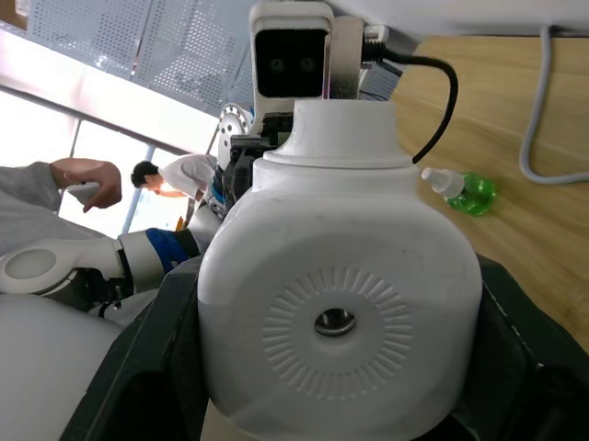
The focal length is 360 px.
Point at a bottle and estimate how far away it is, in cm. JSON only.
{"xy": [467, 192], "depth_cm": 37.0}
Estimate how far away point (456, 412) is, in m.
0.079
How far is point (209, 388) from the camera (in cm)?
7.5
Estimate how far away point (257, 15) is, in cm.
18.8
